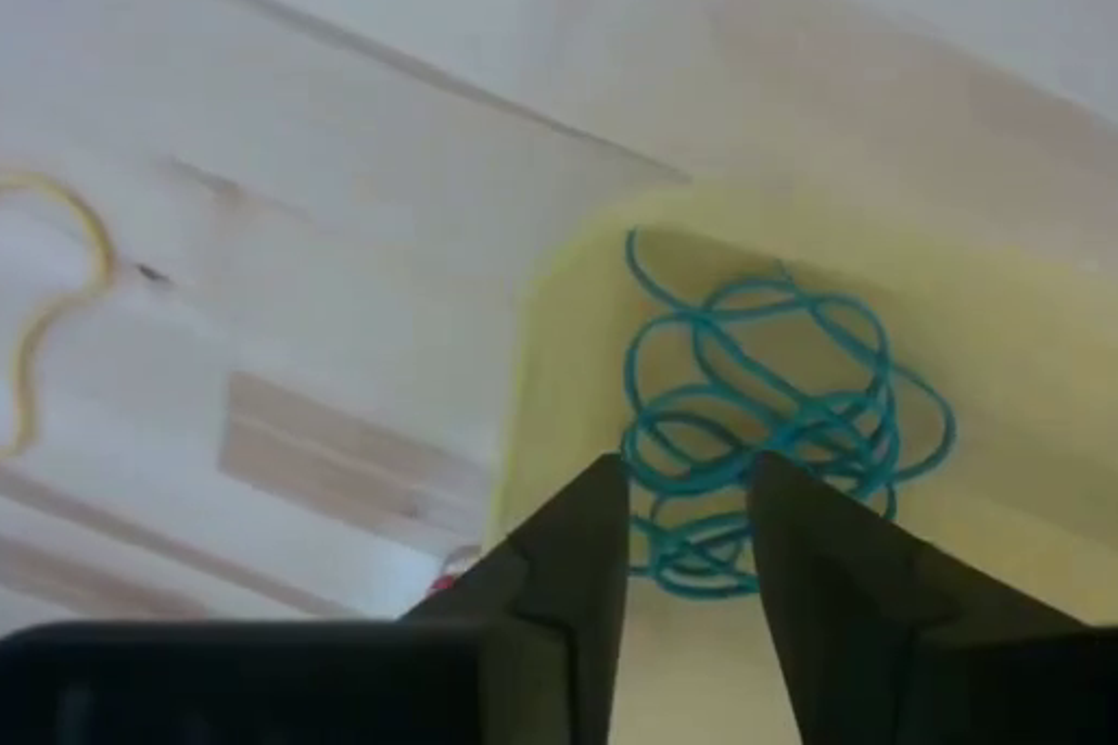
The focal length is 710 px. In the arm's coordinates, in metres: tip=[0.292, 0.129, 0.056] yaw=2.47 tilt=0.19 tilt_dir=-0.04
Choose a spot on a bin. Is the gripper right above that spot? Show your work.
Bin: at (1056, 400)
Where the gripper would land: (711, 310)
Error right in the picture ≈ 0.083 m
Error up in the picture ≈ -0.019 m
Picture right, in the arm's axes = (cos(yaw), sin(yaw)) = (cos(2.47), sin(2.47)) = (-0.783, 0.622)
Picture up, in the arm's axes = (-sin(yaw), cos(yaw)) = (-0.622, -0.783)
Move = error right · picture right + error up · picture up = 0.083 · (-0.783, 0.622) + (-0.019) · (-0.622, -0.783) = (-0.053, 0.067) m
New position = tip + move = (0.292, 0.129) + (-0.053, 0.067) = (0.239, 0.196) m
Distance to move = √((-0.053)² + 0.067²) = 0.085 m
Lined up (within 0.02 m)? 0.085 ≥ 0.02, so no
